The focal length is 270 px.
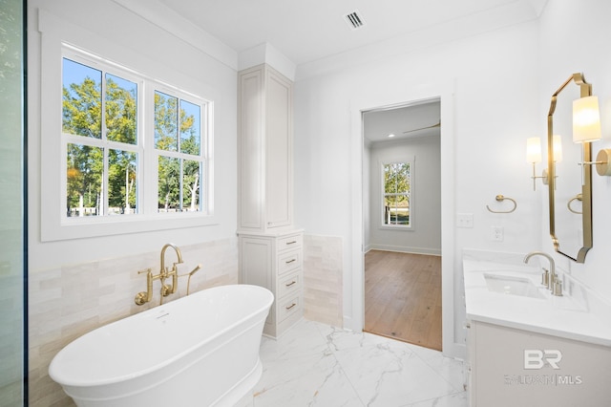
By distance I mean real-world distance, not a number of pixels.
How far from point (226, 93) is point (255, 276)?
73.7 inches

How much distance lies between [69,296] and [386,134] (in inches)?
221

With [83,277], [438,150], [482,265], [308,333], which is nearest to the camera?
[83,277]

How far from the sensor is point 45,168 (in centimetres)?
150

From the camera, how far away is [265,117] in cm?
264

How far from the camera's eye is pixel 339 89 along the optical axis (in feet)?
9.12

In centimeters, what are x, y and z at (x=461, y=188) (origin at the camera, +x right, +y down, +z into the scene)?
(129, -12, 221)

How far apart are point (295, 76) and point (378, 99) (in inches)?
40.3

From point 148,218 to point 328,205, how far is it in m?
1.66

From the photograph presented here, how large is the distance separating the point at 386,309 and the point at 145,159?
2.95 metres

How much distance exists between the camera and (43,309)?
148 centimetres

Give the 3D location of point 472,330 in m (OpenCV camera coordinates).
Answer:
(0.74, 0.56, 1.18)

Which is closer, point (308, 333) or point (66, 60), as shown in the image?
point (66, 60)

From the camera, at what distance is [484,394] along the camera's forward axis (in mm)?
1152

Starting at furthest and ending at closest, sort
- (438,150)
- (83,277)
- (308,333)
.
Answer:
(438,150) → (308,333) → (83,277)

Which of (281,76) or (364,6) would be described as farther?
(281,76)

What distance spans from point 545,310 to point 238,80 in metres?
2.98

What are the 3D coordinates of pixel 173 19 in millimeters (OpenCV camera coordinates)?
(-1058, -1470, 2131)

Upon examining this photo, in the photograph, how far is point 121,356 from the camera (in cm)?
161

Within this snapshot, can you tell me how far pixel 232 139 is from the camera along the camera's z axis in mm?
2754

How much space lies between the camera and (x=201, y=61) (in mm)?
2449

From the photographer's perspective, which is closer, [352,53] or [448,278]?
[448,278]

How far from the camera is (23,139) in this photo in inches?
38.1
